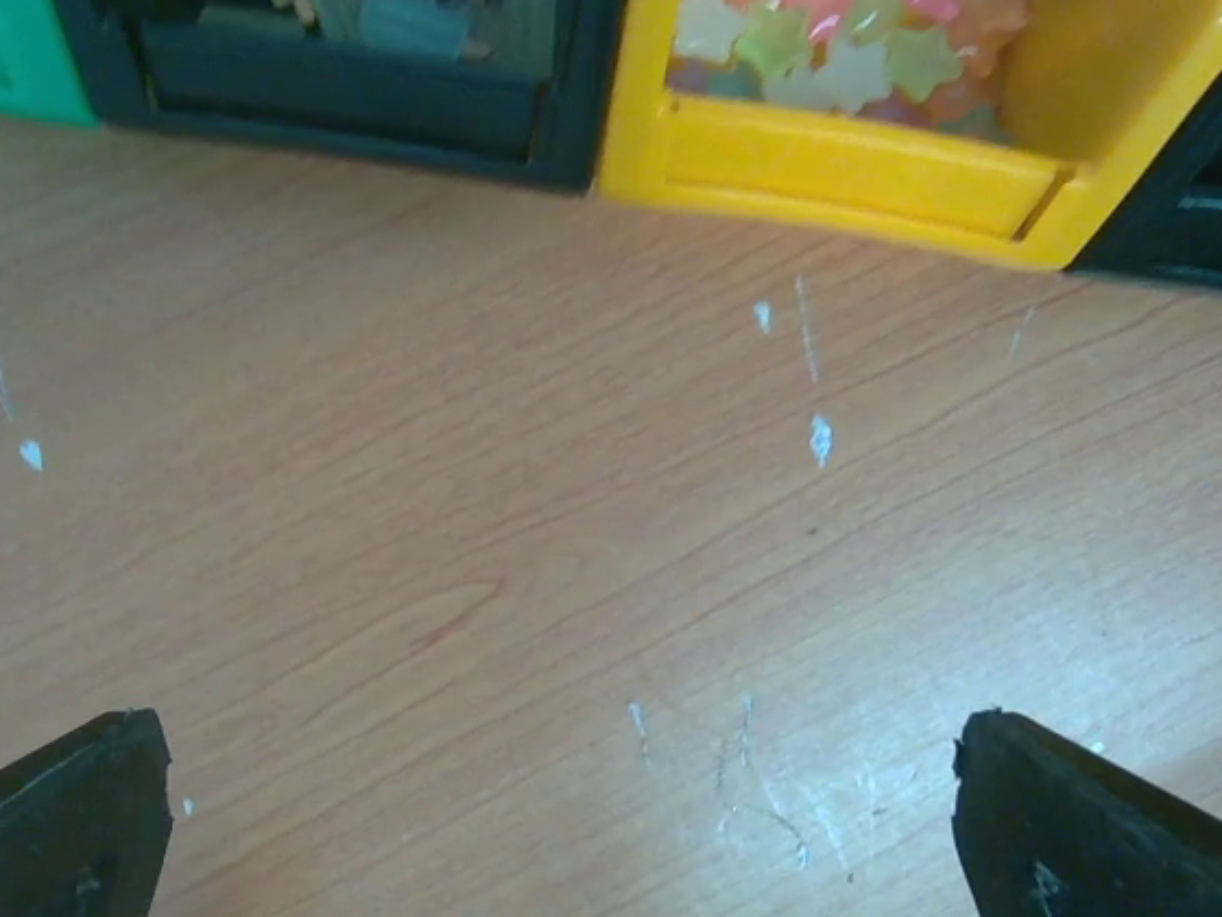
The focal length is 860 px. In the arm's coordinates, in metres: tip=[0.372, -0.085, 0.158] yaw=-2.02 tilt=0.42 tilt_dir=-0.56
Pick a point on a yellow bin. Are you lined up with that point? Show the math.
Yellow bin: pixel (1140, 12)
Going straight down, the gripper lands at: (538, 572)
Error right in the picture ≈ 0.129 m
Error up in the picture ≈ 0.129 m
Picture right, in the arm's axes = (cos(yaw), sin(yaw)) = (cos(-2.02), sin(-2.02)) = (-0.434, -0.901)
Picture up, in the arm's axes = (-sin(yaw), cos(yaw)) = (0.901, -0.434)
Move = error right * picture right + error up * picture up = 0.129 * (-0.434, -0.901) + 0.129 * (0.901, -0.434) = (0.060, -0.172) m
Goal = tip + move = (0.372, -0.085) + (0.060, -0.172) = (0.432, -0.257) m
Length of the move = sqrt(0.060^2 + (-0.172)^2) = 0.182 m
Lined up (within 0.02 m)? 0.182 >= 0.02, so no
